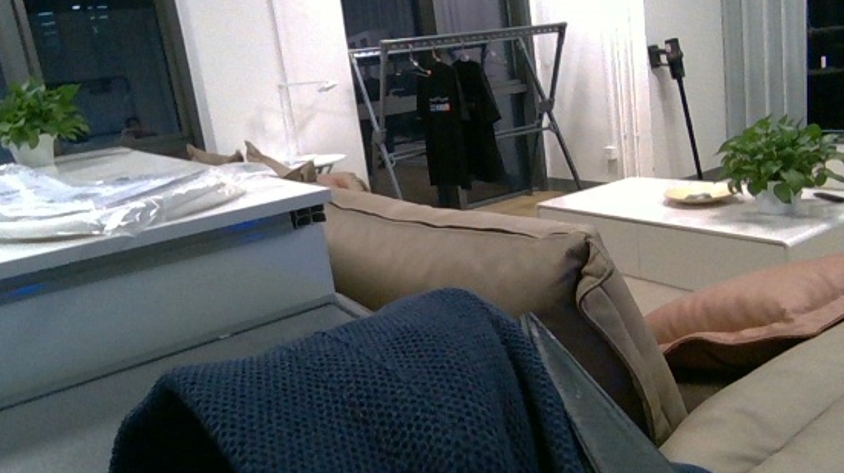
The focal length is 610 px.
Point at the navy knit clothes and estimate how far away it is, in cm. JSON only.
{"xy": [372, 441], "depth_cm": 6.8}
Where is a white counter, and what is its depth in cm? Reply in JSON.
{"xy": [112, 257], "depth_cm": 58.1}
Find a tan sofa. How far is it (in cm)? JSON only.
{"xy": [466, 257], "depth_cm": 73.6}
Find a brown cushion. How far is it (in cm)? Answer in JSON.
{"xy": [786, 300], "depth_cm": 88.0}
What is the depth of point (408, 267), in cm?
81.2
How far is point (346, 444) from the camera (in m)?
0.066
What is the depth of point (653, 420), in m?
0.652
